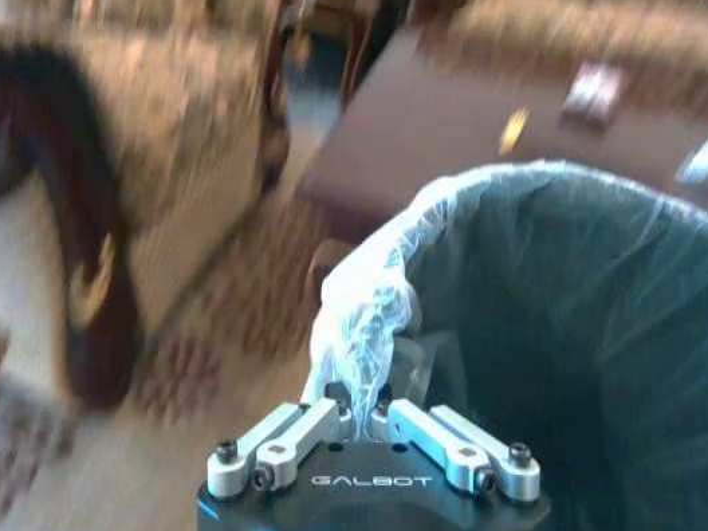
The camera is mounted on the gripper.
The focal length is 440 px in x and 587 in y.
nearer to lens (the spot at pixel (x=231, y=250) / the spot at pixel (x=500, y=153)) = the spot at pixel (x=500, y=153)
the spot at pixel (x=79, y=118) z-depth = 70.9 centimeters
the spot at pixel (x=4, y=179) distance to camera = 65.1 centimeters
